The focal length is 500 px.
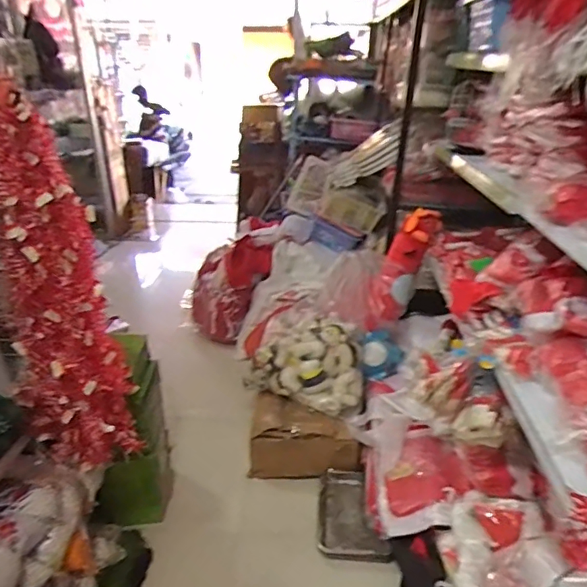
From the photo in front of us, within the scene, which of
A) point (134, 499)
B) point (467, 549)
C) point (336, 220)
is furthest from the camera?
point (336, 220)

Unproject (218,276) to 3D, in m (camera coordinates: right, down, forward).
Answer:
(-0.388, -0.087, 2.609)

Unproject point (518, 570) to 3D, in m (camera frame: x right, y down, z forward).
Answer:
(0.503, 0.620, 1.088)

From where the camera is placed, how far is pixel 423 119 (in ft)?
7.309

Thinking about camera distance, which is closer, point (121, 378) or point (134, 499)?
point (121, 378)

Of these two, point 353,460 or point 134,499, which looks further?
point 353,460

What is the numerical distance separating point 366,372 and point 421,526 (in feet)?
2.234

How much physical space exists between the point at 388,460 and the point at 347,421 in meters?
0.222

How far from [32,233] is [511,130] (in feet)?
3.976

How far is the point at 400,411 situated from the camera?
1.763 metres

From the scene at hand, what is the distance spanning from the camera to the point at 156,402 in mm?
1659

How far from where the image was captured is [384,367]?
6.559 ft

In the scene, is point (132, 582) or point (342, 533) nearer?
point (132, 582)

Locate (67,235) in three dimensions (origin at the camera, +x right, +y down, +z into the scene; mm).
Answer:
(-543, -137, 1215)

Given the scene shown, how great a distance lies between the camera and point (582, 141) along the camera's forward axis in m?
1.033

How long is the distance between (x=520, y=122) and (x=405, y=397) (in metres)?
0.976

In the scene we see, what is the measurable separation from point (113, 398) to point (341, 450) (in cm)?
85.7

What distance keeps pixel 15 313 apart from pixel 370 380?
124.2 cm

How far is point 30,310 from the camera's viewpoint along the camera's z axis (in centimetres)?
124.9

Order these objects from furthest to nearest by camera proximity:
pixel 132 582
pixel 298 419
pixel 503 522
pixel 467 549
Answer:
pixel 298 419 → pixel 132 582 → pixel 503 522 → pixel 467 549

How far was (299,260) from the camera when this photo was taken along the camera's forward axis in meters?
2.584

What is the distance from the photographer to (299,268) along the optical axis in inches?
102.49

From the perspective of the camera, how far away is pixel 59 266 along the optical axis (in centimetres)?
118.8
